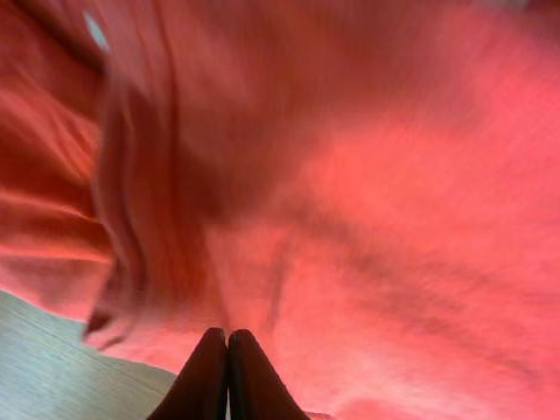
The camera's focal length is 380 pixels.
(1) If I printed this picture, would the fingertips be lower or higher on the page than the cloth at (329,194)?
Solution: The fingertips are lower in the picture.
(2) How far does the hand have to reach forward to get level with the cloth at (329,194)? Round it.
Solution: The remaining forward travel before the fingers are even with the cloth at (329,194) is 0.03 meters.
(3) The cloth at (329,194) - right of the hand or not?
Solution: yep
